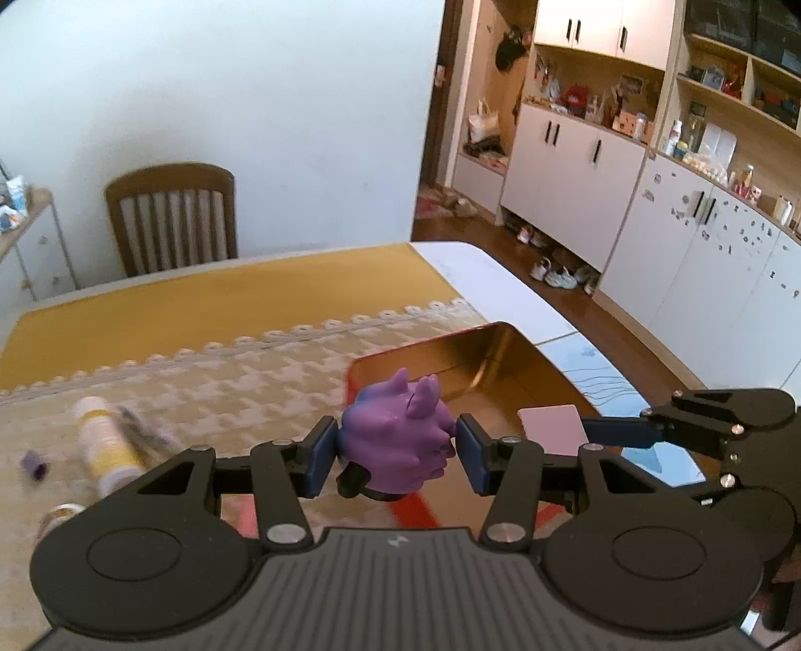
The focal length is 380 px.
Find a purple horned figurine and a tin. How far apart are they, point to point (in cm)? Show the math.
Purple horned figurine: pixel (396, 431), depth ≈ 12.6 cm
Tin: pixel (506, 336), depth ≈ 37.2 cm
Difference across the image ≈ 11.6 cm
Depth difference = 37.2 − 12.6 = 24.6 cm
Total distance = √(difference across the image² + depth difference²) = √(11.6² + 24.6²) = 27.2 cm
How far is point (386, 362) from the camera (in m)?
0.32
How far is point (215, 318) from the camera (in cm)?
41.1
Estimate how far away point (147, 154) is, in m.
0.81
